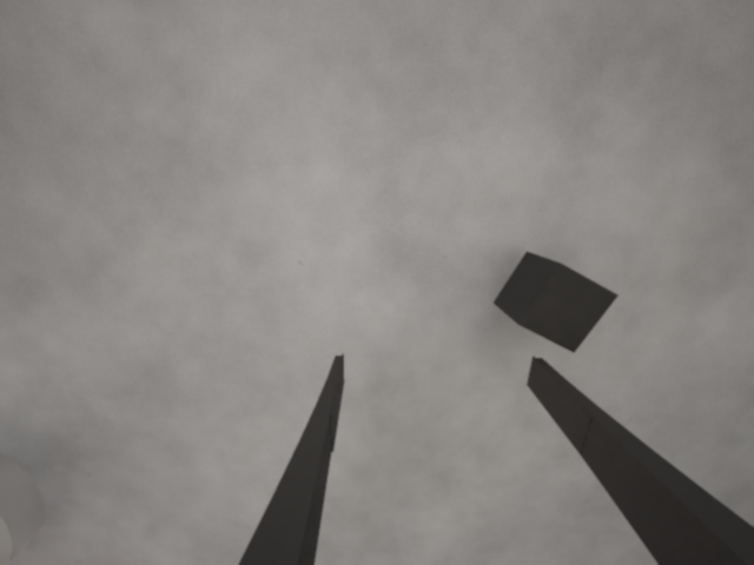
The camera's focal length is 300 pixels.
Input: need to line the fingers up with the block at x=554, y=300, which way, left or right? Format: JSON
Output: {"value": "right"}
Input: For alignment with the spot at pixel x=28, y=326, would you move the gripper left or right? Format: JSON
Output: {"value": "left"}
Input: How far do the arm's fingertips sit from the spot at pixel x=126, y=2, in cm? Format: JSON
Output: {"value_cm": 18.4}
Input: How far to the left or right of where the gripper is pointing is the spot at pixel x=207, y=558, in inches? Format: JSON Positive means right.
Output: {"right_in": -5.2}
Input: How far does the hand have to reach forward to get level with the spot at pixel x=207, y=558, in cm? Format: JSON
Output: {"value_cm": 1.3}
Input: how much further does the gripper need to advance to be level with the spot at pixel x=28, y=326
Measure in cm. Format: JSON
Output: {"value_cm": 1.7}
